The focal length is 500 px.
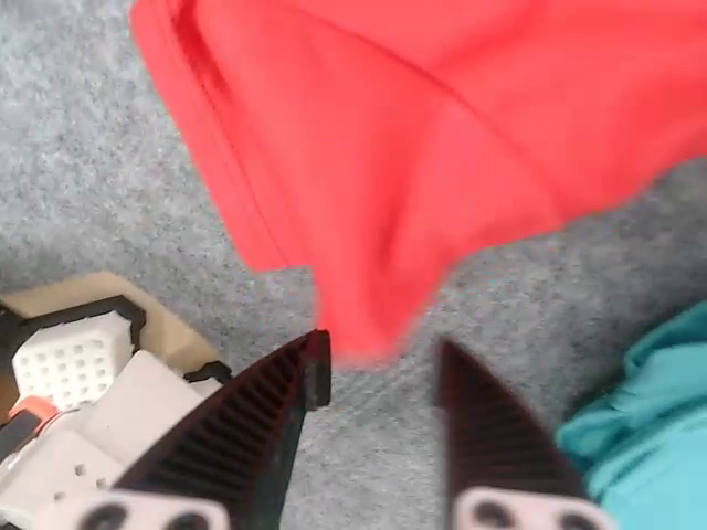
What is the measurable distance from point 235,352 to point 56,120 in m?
0.120

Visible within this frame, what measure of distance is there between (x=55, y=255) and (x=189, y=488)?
185mm

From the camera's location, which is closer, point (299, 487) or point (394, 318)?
point (394, 318)

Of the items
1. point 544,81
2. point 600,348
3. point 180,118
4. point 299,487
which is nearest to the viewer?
point 544,81

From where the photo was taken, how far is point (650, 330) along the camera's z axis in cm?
20.3

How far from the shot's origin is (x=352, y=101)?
0.169m

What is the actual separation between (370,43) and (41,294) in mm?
193

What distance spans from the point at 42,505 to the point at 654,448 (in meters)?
0.211

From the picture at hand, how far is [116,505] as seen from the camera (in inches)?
2.79

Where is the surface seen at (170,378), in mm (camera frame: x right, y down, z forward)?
(-79, 46, 203)

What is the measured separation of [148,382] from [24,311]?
0.322 ft

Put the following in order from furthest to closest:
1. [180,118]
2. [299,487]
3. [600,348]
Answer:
1. [299,487]
2. [600,348]
3. [180,118]

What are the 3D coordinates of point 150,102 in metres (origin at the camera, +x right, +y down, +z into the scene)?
(-0.077, -0.059, 0.180)

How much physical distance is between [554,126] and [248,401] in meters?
0.131

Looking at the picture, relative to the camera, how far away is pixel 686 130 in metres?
0.160

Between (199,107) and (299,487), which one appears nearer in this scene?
(199,107)

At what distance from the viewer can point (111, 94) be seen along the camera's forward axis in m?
0.181

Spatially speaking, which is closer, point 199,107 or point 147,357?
point 199,107

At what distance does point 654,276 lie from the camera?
19.0 centimetres

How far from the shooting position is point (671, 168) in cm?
16.8

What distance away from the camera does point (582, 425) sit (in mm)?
204

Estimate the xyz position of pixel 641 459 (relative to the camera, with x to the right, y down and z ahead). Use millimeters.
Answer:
(104, 73, 188)

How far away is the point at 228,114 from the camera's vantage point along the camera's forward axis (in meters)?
0.179
